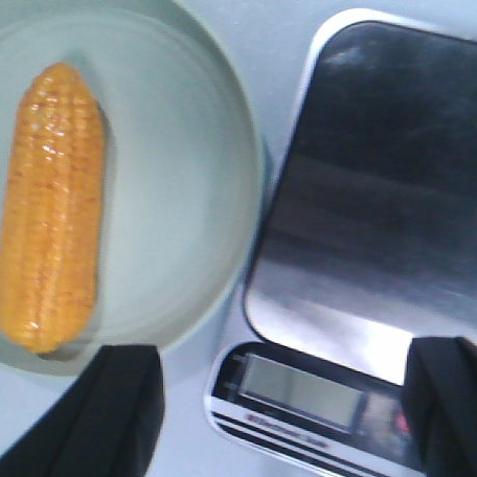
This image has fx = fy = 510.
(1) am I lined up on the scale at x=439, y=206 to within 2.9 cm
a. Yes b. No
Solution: b
